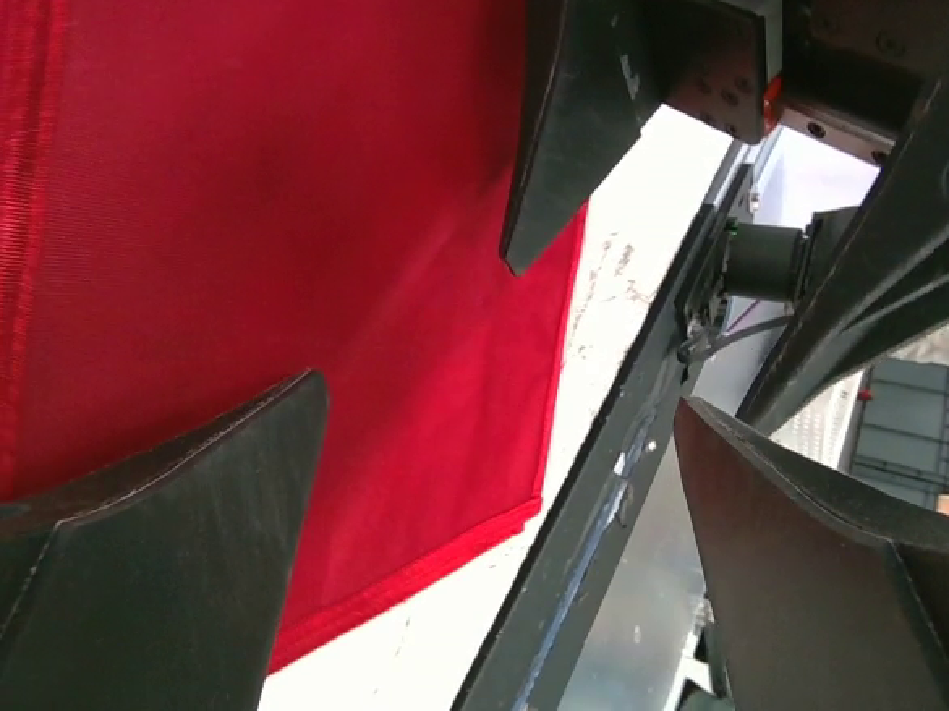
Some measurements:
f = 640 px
The gripper needs to line up with the red cloth at pixel [261, 127]; what side-to-side move does that take in millimeters? Answer: Left: 54 mm
What forward advance puts the fingertips level with the red cloth at pixel [261, 127] in millimeters? Answer: Approx. 48 mm
